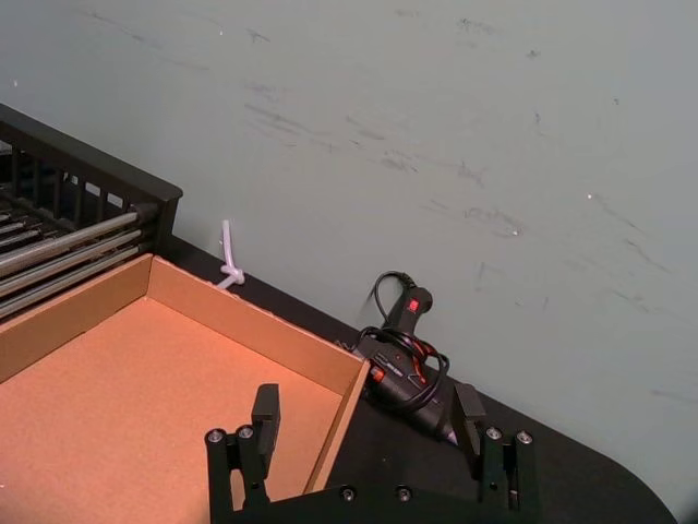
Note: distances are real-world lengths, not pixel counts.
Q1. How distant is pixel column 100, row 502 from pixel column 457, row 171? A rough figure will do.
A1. 13 inches

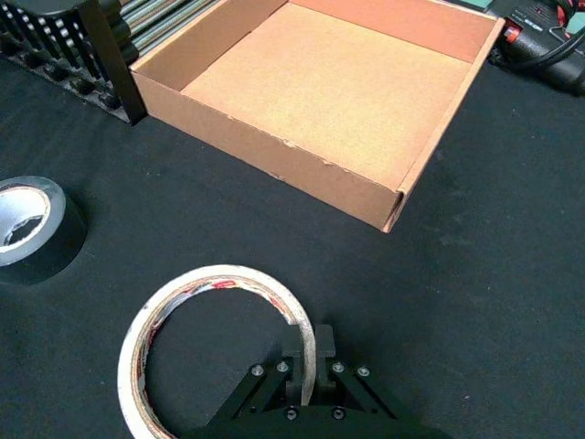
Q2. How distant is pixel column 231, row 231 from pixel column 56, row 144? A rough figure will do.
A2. 6 inches

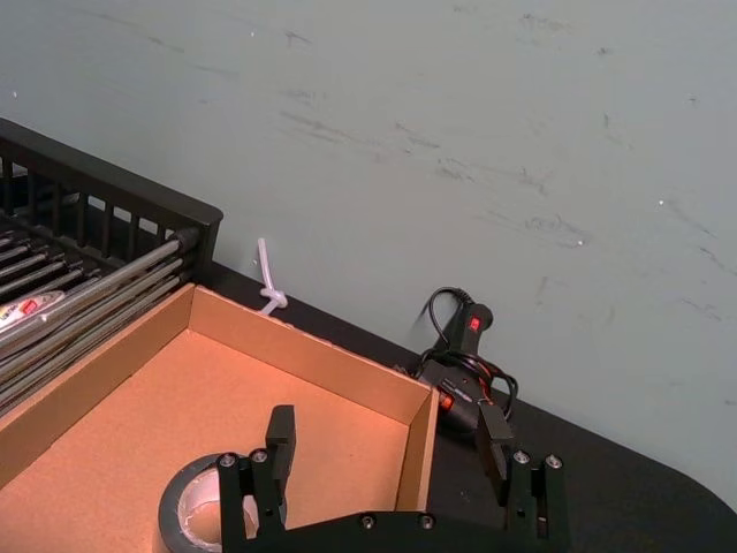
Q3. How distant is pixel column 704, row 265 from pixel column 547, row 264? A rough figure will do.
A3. 5 inches

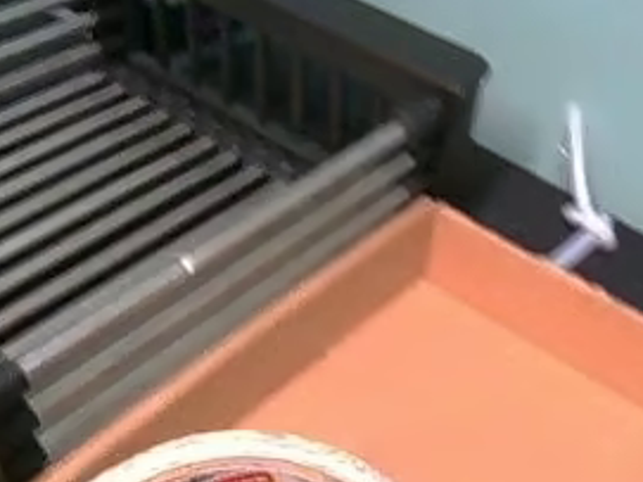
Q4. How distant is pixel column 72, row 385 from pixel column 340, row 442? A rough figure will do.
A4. 4 inches

